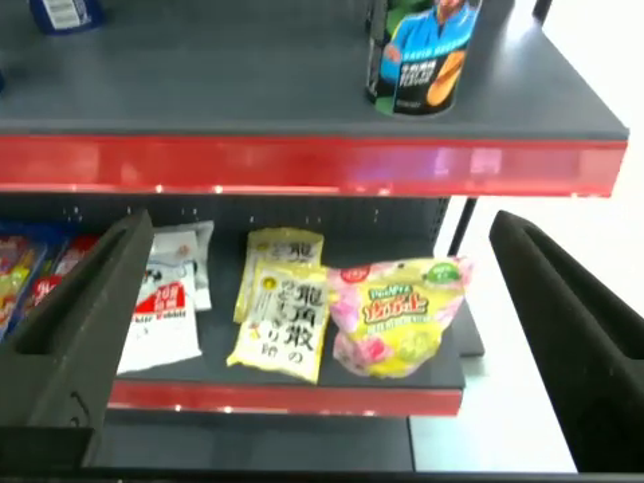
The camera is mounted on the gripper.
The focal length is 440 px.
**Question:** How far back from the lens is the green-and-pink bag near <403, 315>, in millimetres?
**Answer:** Roughly 572mm.

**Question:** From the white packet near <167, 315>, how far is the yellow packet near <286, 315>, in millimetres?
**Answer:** Estimated: 183mm.

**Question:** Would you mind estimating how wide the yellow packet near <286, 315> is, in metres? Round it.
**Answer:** Approximately 0.12m.

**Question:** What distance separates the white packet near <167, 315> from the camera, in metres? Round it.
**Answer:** Around 0.67m.

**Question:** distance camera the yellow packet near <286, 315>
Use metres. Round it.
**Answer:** About 0.68m.

